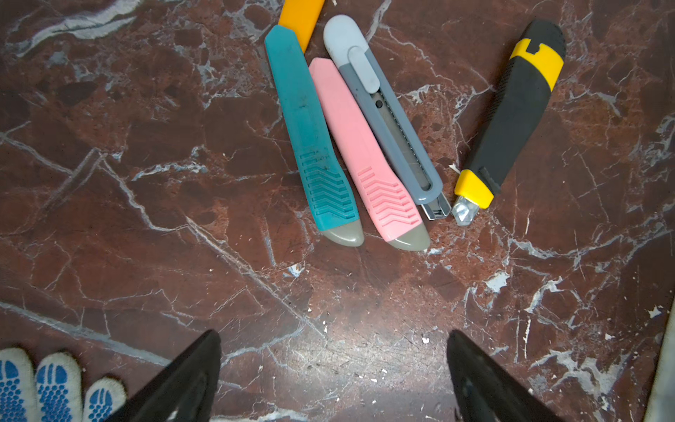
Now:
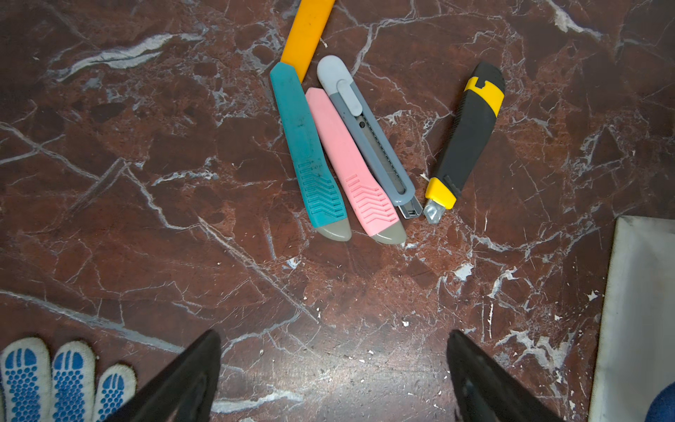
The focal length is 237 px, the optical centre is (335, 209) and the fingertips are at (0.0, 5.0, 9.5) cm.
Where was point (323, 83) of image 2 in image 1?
[331, 51]
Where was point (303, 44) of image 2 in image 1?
[306, 2]
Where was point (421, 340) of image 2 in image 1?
[443, 359]
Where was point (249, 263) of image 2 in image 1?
[245, 270]
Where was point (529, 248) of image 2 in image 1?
[579, 254]
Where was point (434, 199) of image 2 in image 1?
[465, 196]
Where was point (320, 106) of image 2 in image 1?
[327, 82]
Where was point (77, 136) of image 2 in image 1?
[44, 123]
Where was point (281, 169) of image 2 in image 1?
[280, 160]
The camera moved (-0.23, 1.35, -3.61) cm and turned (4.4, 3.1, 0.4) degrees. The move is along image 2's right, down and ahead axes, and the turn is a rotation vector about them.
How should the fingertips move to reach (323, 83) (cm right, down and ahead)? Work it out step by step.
In image 1: (331, 51)
Lens distortion: small
Without the rotation = (331, 51) rotated by (-4.4, -3.1, -0.4) degrees = (318, 76)
Shift in y = 76 - 83 = -7 px, too small to triangulate
Depth ≈ 22.2 cm
Right of the camera ≈ -1.2 cm
Down from the camera ≈ -11.1 cm
Offset = (right, down, depth) - fingertips = (-1.2, -11.1, 22.2) - (0.0, 5.0, 9.5) = (-1.2, -16.1, 12.7) cm
Between the fingers? no
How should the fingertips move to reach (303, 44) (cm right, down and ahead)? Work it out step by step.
In image 1: (306, 2)
Lens distortion: small, but non-square pixels can throw off triangulation
Depth ≈ 22.0 cm
Right of the camera ≈ -3.0 cm
Down from the camera ≈ -14.4 cm
Offset = (right, down, depth) - fingertips = (-3.0, -14.4, 22.0) - (0.0, 5.0, 9.5) = (-3.0, -19.4, 12.5) cm
Between the fingers? no
